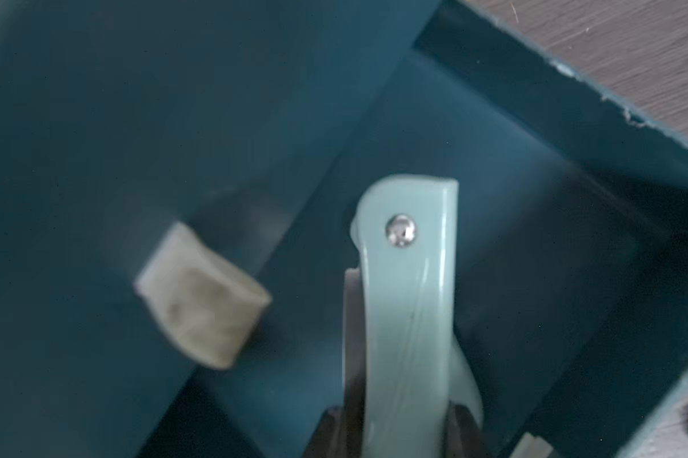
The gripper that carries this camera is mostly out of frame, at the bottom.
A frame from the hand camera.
In the wrist cam, what up/down offset separates the end effector's pointing axis from the open blue drawer at (603, 133)?
a: up: 5.4 cm
b: down: 5.4 cm

a

Would lining up on the open blue drawer at (603, 133) mean heading right?
a: No
b: Yes

b

Along the approach axis only, how far from the fingertips to the open blue drawer at (603, 133)?
a: 6.0 cm
b: 8.6 cm

a

